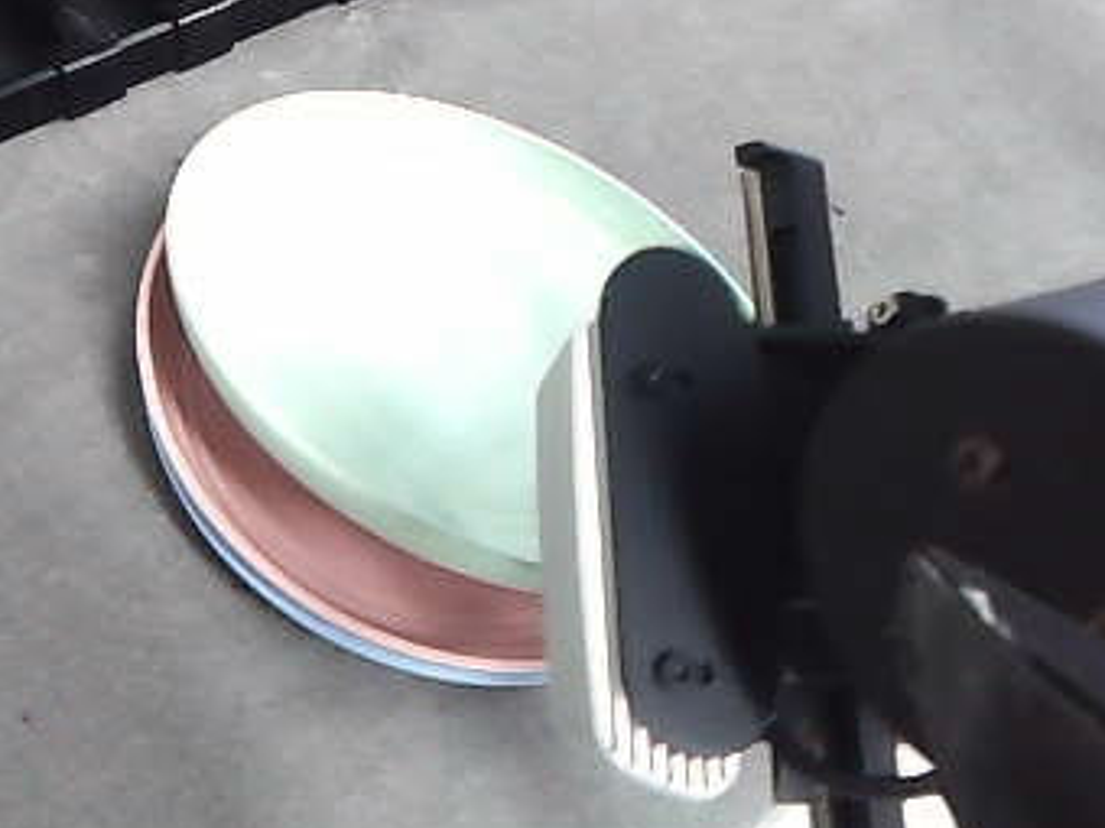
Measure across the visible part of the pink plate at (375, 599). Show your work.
Real span ≈ 13.9 cm
Edge pixels: (138, 348), (492, 683)
Span in the image = √((492 − 138)² + (683 − 348)²) = 487 px
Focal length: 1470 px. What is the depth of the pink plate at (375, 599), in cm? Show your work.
Depth = focal length × real span ÷ span in the image = 1470 × 13.9 ÷ 487 = 42.0 cm
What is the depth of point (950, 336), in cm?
19.4
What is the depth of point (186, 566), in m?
0.430
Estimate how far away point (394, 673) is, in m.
0.422
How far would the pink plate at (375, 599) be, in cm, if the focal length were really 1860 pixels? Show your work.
Depth = focal length × real span ÷ span in the image = 1860 × 13.9 ÷ 487 = 53.1 cm
